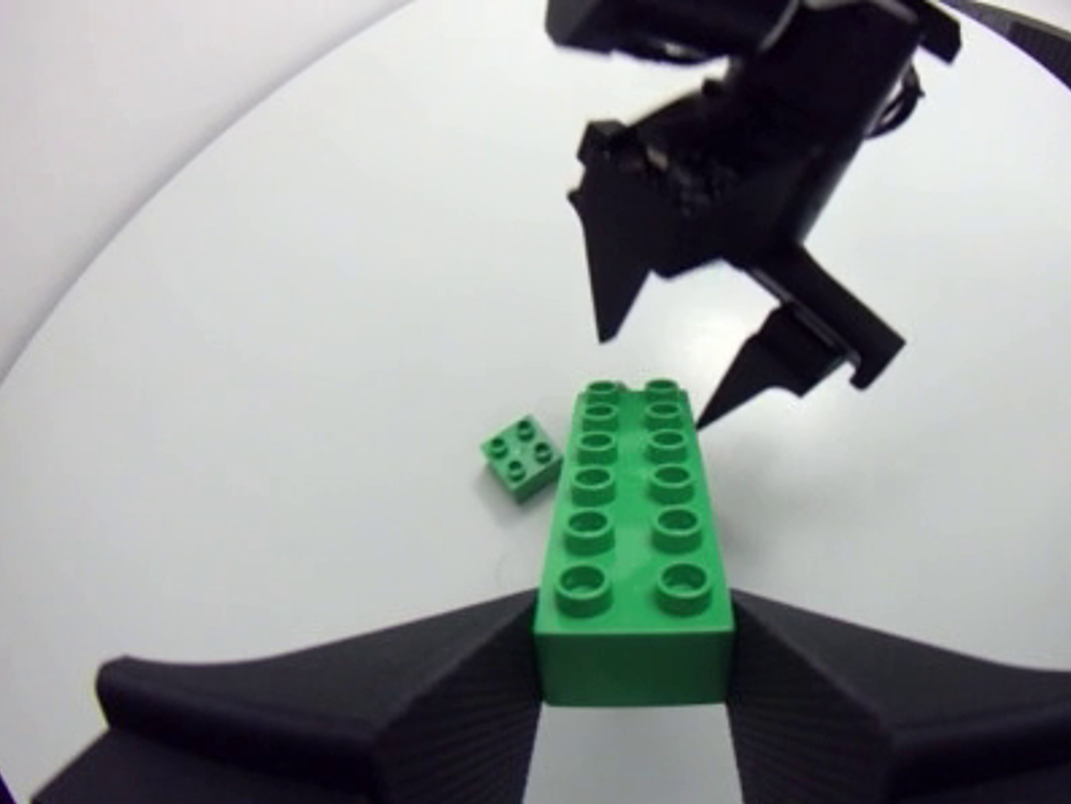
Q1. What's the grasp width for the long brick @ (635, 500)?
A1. 3.1 cm

